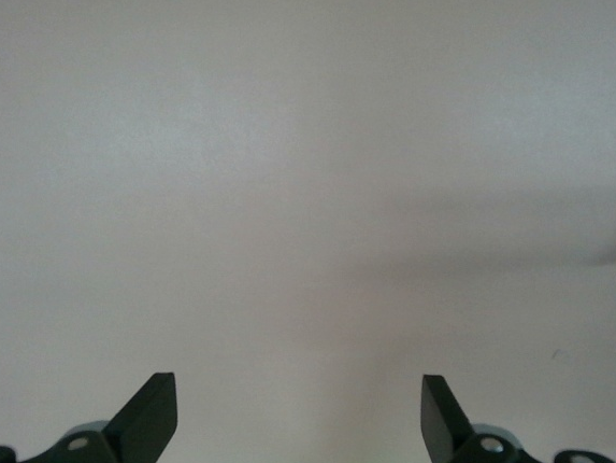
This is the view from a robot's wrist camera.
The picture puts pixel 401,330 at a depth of 0.642 m.
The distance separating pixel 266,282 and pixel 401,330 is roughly 0.223 m.
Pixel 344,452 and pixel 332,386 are 0.124 m apart.
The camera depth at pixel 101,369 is 0.672 m.
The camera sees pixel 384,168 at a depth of 0.602 m.
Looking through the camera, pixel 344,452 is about 0.682 m away.
